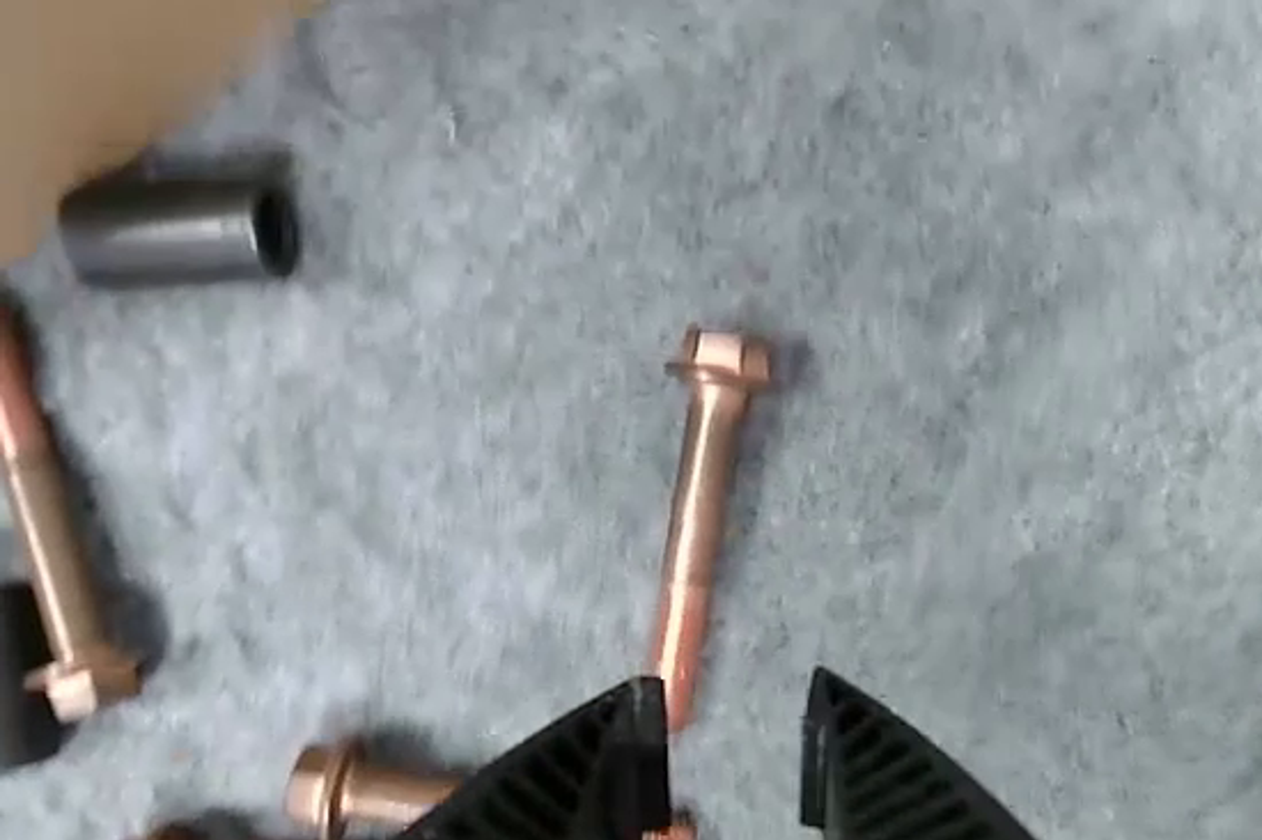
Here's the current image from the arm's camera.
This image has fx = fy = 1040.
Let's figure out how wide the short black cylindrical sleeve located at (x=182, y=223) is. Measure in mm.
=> ~18 millimeters
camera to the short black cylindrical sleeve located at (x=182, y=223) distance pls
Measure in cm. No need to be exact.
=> ~19 centimeters
